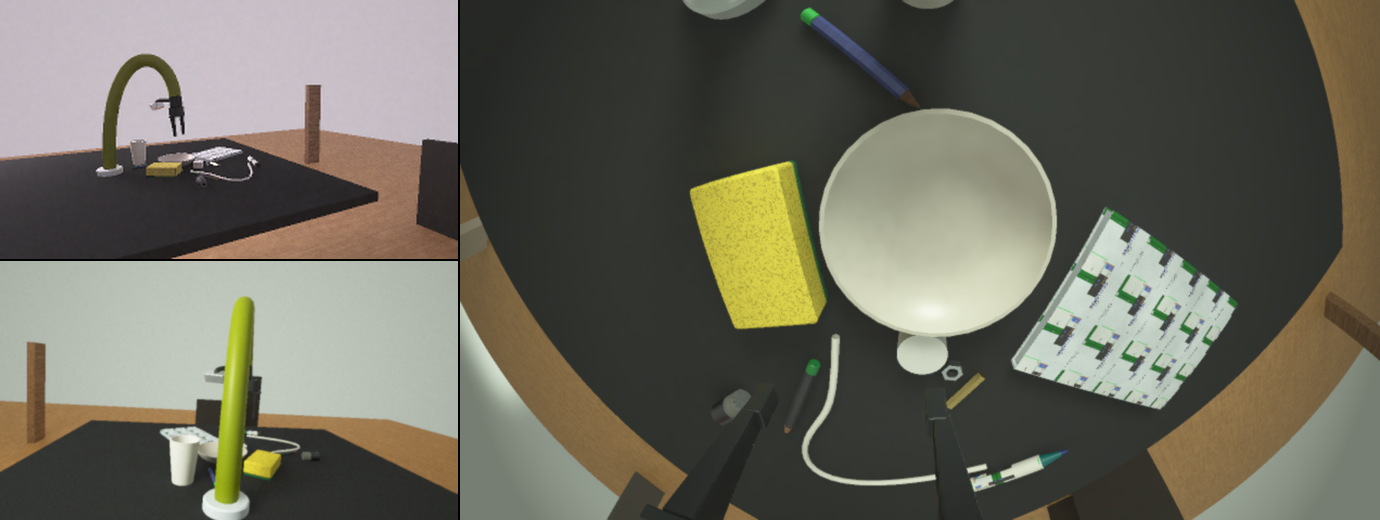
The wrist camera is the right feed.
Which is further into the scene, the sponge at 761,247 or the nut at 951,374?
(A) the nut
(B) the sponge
A
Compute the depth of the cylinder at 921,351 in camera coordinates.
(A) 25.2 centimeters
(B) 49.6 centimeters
A
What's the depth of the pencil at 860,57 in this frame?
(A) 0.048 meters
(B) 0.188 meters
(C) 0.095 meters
B
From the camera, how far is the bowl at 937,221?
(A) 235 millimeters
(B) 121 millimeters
A
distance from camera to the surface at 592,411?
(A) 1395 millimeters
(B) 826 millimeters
A
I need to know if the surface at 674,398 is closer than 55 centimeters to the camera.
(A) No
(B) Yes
B
